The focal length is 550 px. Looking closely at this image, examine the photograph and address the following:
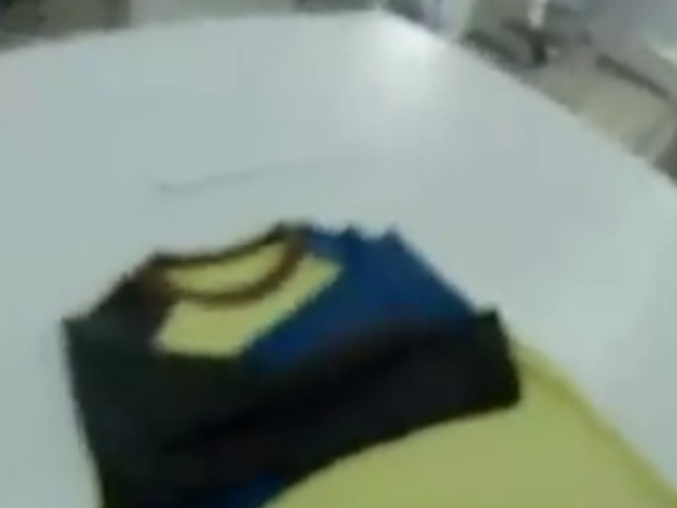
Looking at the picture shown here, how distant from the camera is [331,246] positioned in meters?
0.492

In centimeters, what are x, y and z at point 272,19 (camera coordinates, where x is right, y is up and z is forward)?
(-13.6, 50.2, 110.6)

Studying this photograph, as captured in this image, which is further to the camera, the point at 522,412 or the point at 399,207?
the point at 399,207

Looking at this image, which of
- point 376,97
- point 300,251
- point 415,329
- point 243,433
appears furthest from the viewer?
point 376,97

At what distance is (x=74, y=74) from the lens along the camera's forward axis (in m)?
0.774

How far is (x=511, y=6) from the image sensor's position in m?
3.708

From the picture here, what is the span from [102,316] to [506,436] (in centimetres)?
30.5

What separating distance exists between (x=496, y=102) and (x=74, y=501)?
0.844m

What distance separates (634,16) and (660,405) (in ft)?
16.333

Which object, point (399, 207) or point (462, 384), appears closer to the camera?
point (462, 384)

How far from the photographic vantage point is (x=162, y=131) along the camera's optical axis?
2.097 ft

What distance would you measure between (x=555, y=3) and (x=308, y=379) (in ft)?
13.307

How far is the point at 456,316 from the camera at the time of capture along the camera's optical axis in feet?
1.441

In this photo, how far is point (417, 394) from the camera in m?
0.372

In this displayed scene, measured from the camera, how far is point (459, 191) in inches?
24.46

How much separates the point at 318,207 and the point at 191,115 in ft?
0.819

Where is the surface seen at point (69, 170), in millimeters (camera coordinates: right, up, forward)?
(-291, 97, 551)

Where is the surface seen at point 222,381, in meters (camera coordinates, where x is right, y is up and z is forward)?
(-0.077, -0.084, 0.355)

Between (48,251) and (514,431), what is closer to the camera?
(514,431)

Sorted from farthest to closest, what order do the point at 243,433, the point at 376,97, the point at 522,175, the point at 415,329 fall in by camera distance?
the point at 376,97 > the point at 522,175 > the point at 415,329 > the point at 243,433

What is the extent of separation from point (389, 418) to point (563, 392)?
148 mm

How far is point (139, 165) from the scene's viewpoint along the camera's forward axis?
22.57 inches

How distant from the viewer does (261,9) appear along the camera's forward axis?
242.3 cm
